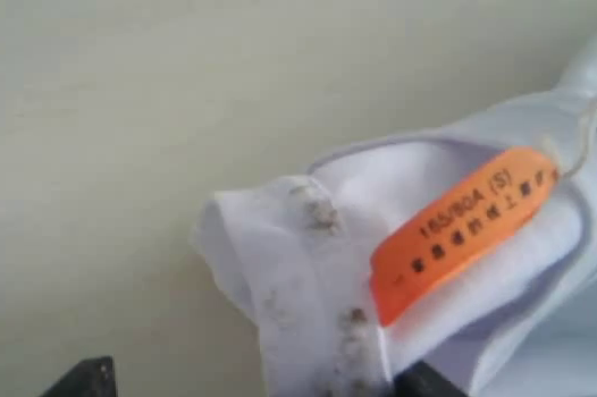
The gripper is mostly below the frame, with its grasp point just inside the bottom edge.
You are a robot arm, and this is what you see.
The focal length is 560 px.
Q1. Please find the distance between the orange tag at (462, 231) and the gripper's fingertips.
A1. 5.5 cm, roughly.

